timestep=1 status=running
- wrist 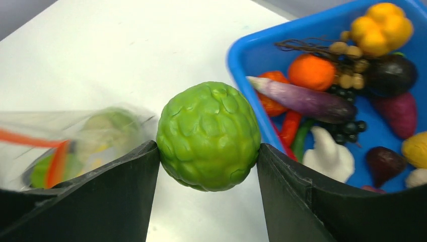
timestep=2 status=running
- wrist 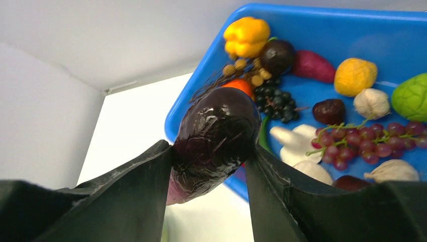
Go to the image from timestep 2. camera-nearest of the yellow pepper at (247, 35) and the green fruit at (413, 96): The green fruit.
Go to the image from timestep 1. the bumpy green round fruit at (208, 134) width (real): 6.2 centimetres.
